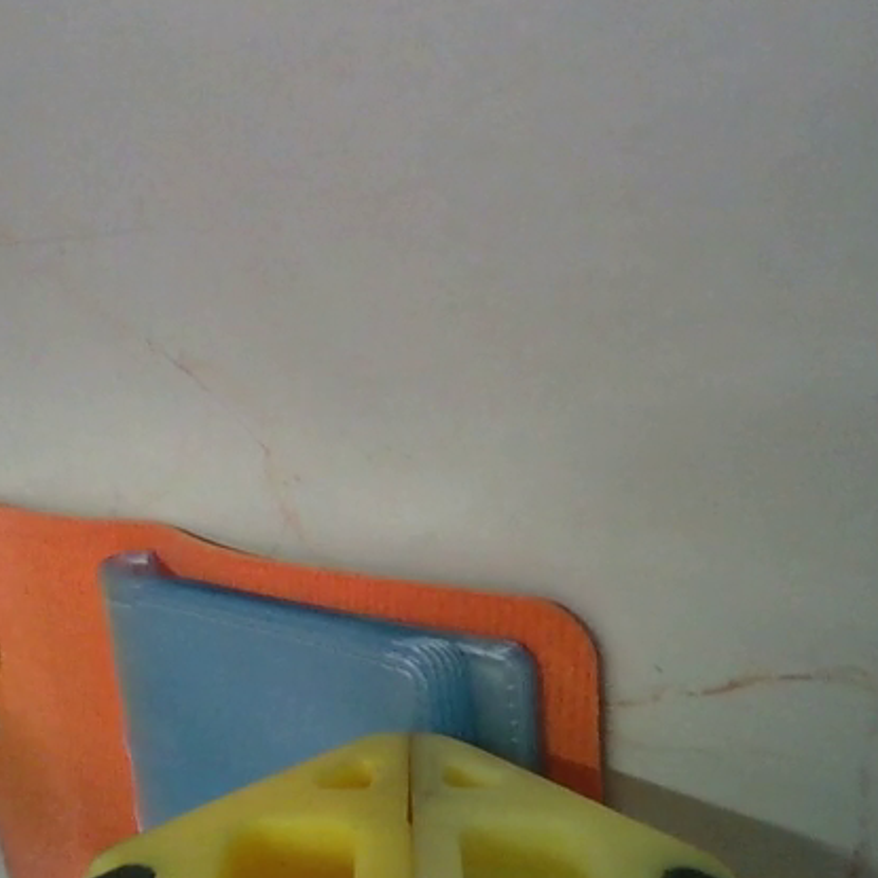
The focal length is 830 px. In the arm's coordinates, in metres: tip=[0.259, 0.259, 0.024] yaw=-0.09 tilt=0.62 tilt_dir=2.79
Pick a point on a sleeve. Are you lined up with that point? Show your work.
Sleeve: at (299, 692)
Where the gripper would land if lowered vertically: (463, 725)
Gap right in the picture ≈ -0.019 m
Gap up in the picture ≈ 0.002 m
Picture right, in the arm's axes = (cos(yaw), sin(yaw)) = (cos(-0.09), sin(-0.09)) = (0.996, -0.090)
Picture up, in the arm's axes = (-sin(yaw), cos(yaw)) = (0.090, 0.996)
Move = gap right × picture right + gap up × picture up = -0.019 × (0.996, -0.090) + 0.002 × (0.090, 0.996) = (-0.019, 0.004) m
New position = tip + move = (0.259, 0.259) + (-0.019, 0.004) = (0.240, 0.263) m
Distance to move = √((-0.019)² + 0.004²) = 0.019 m
Lined up (within 0.02 m)? 0.019 < 0.02, so yes
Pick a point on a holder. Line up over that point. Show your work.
Holder: at (45, 608)
Where the gripper would land if lowered vertically: (463, 725)
Gap right in the picture ≈ -0.086 m
Gap up in the picture ≈ -0.009 m, ignoring height (the point only appears above the landing spot because of the viewpoint)
Picture right, in the arm's axes = (cos(yaw), sin(yaw)) = (cos(-0.09), sin(-0.09)) = (0.996, -0.090)
Picture up, in the arm's axes = (-sin(yaw), cos(yaw)) = (0.090, 0.996)
Move = gap right × picture right + gap up × picture up = -0.086 × (0.996, -0.090) + (-0.009) × (0.090, 0.996) = (-0.086, -0.001) m
New position = tip + move = (0.259, 0.259) + (-0.086, -0.001) = (0.173, 0.258) m
Distance to move = √((-0.086)² + (-0.001)²) = 0.086 m
Lined up before the move (within 0.02 m)? 0.086 ≥ 0.02, so no
